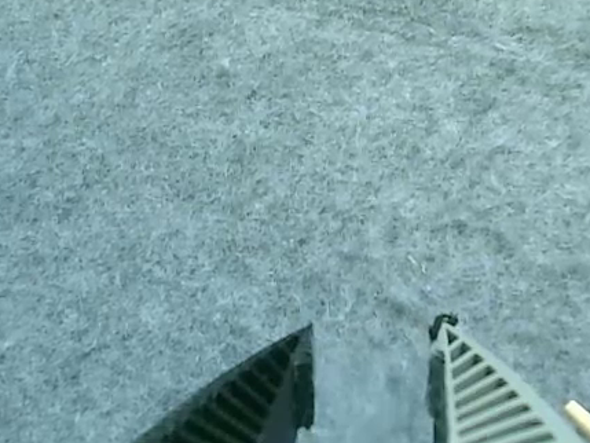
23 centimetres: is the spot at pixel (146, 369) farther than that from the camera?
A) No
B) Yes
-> A
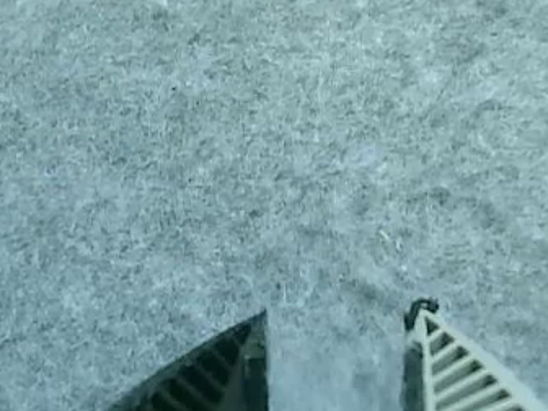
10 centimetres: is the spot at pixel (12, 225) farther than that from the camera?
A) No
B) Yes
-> B
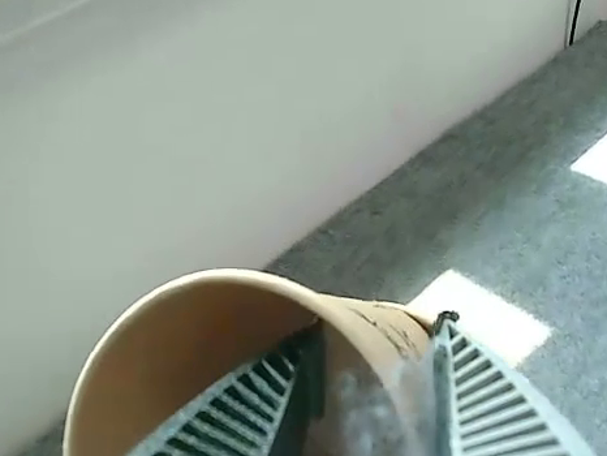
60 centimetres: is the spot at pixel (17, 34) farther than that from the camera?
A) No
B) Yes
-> A
